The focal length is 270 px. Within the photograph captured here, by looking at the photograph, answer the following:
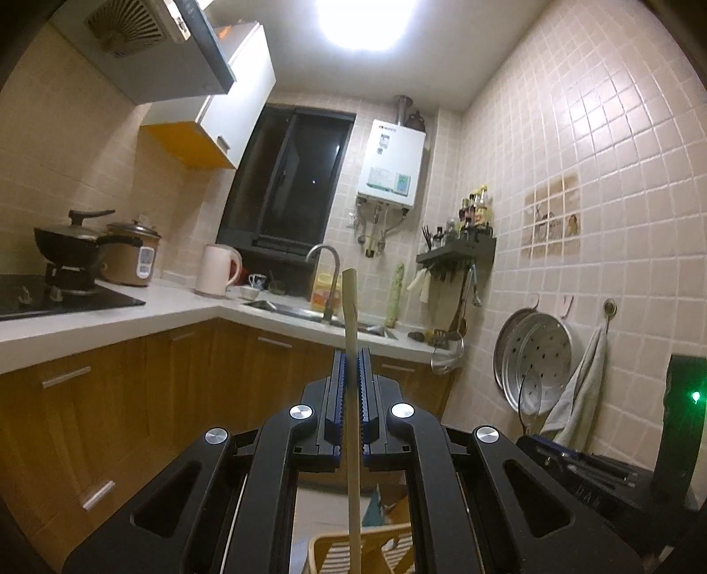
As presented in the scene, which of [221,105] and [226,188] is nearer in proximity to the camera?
[221,105]

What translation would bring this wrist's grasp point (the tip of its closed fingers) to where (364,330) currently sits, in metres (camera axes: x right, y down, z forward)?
(0.050, 0.150, 1.198)

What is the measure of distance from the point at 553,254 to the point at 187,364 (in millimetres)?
1241

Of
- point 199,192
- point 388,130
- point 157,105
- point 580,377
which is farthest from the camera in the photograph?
point 388,130

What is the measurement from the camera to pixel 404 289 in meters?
1.589

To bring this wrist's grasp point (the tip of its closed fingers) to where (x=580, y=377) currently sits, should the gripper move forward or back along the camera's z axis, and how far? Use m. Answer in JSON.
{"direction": "forward", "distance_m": 0.258}

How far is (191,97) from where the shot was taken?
2.526 ft

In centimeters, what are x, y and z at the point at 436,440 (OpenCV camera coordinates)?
(2.3, 4.1, 6.4)

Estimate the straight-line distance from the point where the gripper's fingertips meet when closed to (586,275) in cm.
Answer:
67.2

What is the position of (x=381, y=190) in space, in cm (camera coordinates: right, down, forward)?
(15.6, -59.2, 149.0)

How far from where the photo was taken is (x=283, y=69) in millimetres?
1348

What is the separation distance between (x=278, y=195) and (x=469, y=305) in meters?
1.334

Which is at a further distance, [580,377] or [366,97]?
[366,97]

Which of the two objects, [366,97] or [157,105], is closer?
[157,105]

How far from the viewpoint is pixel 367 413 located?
8.4 cm

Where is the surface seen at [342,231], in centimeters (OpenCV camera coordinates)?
(-7.2, -37.0, 162.2)

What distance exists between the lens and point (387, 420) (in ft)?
0.259

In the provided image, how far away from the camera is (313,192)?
1.654 metres

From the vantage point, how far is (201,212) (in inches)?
51.94

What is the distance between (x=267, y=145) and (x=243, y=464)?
199.3cm

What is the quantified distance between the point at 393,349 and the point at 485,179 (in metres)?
0.909

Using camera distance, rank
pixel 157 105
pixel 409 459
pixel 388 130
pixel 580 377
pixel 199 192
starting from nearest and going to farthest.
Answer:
1. pixel 409 459
2. pixel 580 377
3. pixel 157 105
4. pixel 199 192
5. pixel 388 130

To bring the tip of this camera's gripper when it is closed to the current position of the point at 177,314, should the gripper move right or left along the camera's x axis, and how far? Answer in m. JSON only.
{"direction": "left", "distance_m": 0.540}

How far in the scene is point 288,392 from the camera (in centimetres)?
103.9

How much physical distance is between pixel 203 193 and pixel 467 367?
1.612 m

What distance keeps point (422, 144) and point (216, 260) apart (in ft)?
4.466

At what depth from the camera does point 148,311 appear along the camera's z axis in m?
0.588
